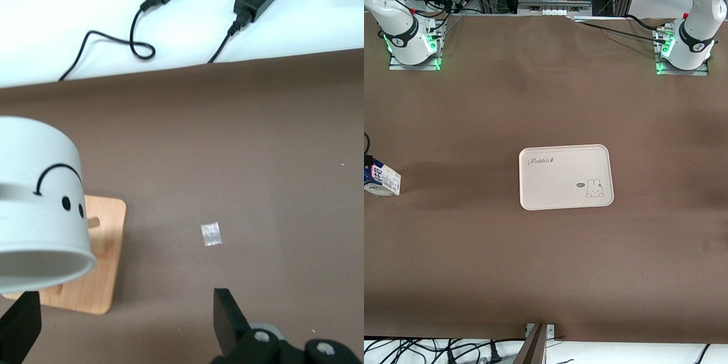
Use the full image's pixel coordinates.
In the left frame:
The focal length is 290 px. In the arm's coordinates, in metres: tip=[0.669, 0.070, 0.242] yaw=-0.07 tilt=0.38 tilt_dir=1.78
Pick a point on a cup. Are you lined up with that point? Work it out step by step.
Cup: at (5, 227)
Spot straight below the gripper: (161, 279)
Error right in the picture ≈ -0.045 m
Error up in the picture ≈ 0.033 m
Picture right, in the arm's axes = (cos(yaw), sin(yaw)) = (cos(-0.07), sin(-0.07)) = (0.998, -0.070)
Picture up, in the arm's axes = (-sin(yaw), cos(yaw)) = (0.070, 0.998)
Move = error right × picture right + error up × picture up = -0.045 × (0.998, -0.070) + 0.033 × (0.070, 0.998) = (-0.043, 0.036) m
Target = tip + move = (0.669, 0.070) + (-0.043, 0.036) = (0.626, 0.106) m
Distance to move = √((-0.043)² + 0.036²) = 0.056 m
Lined up (within 0.02 m)? 0.056 ≥ 0.02, so no
